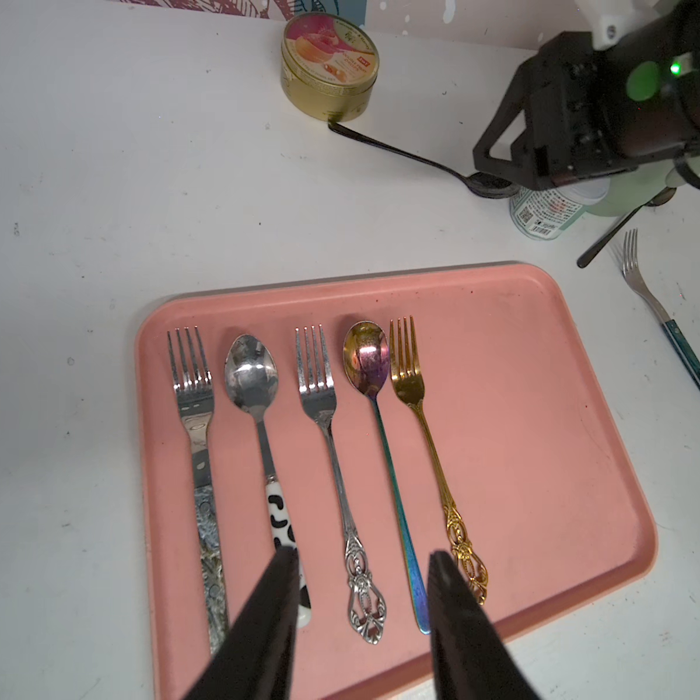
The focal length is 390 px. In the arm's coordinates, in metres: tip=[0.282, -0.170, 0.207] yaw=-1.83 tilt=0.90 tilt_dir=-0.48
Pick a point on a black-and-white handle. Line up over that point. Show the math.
Black-and-white handle: pixel (281, 521)
Where the gripper would land: (292, 535)
Gap right in the picture: about -0.009 m
Gap up in the picture: about 0.009 m
Picture right, in the arm's axes = (cos(yaw), sin(yaw)) = (cos(-1.83), sin(-1.83)) = (-0.256, -0.967)
Picture up, in the arm's axes = (-sin(yaw), cos(yaw)) = (0.967, -0.256)
Move = gap right * picture right + gap up * picture up = -0.009 * (-0.256, -0.967) + 0.009 * (0.967, -0.256) = (0.011, 0.006) m
Target = tip + move = (0.282, -0.170) + (0.011, 0.006) = (0.293, -0.164) m
Length of the move = sqrt(0.011^2 + 0.006^2) = 0.013 m
Already lined up (within 0.02 m)? 0.013 < 0.02, so yes
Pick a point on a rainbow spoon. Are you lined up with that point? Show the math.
Rainbow spoon: pixel (367, 356)
Where the gripper would land: (292, 535)
Gap right in the picture: about 0.047 m
Gap up in the picture: about 0.119 m
Picture right, in the arm's axes = (cos(yaw), sin(yaw)) = (cos(-1.83), sin(-1.83)) = (-0.256, -0.967)
Picture up, in the arm's axes = (-sin(yaw), cos(yaw)) = (0.967, -0.256)
Move = gap right * picture right + gap up * picture up = 0.047 * (-0.256, -0.967) + 0.119 * (0.967, -0.256) = (0.103, -0.076) m
Target = tip + move = (0.282, -0.170) + (0.103, -0.076) = (0.385, -0.246) m
Length of the move = sqrt(0.103^2 + (-0.076)^2) = 0.128 m
Lined up (within 0.02 m)? 0.128 >= 0.02, so no
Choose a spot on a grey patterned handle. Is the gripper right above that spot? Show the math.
Grey patterned handle: pixel (193, 398)
Where the gripper would land: (292, 535)
Gap right in the picture: about -0.076 m
Gap up in the picture: about 0.084 m
Picture right, in the arm's axes = (cos(yaw), sin(yaw)) = (cos(-1.83), sin(-1.83)) = (-0.256, -0.967)
Picture up, in the arm's axes = (-sin(yaw), cos(yaw)) = (0.967, -0.256)
Move = gap right * picture right + gap up * picture up = -0.076 * (-0.256, -0.967) + 0.084 * (0.967, -0.256) = (0.101, 0.052) m
Target = tip + move = (0.282, -0.170) + (0.101, 0.052) = (0.383, -0.118) m
Length of the move = sqrt(0.101^2 + 0.052^2) = 0.114 m
Lined up (within 0.02 m)? 0.114 >= 0.02, so no
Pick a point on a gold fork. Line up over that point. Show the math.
Gold fork: pixel (409, 376)
Where the gripper would land: (292, 535)
Gap right in the picture: about 0.088 m
Gap up in the picture: about 0.113 m
Picture right, in the arm's axes = (cos(yaw), sin(yaw)) = (cos(-1.83), sin(-1.83)) = (-0.256, -0.967)
Picture up, in the arm's axes = (-sin(yaw), cos(yaw)) = (0.967, -0.256)
Move = gap right * picture right + gap up * picture up = 0.088 * (-0.256, -0.967) + 0.113 * (0.967, -0.256) = (0.087, -0.114) m
Target = tip + move = (0.282, -0.170) + (0.087, -0.114) = (0.369, -0.284) m
Length of the move = sqrt(0.087^2 + (-0.114)^2) = 0.143 m
Already lined up (within 0.02 m)? 0.143 >= 0.02, so no
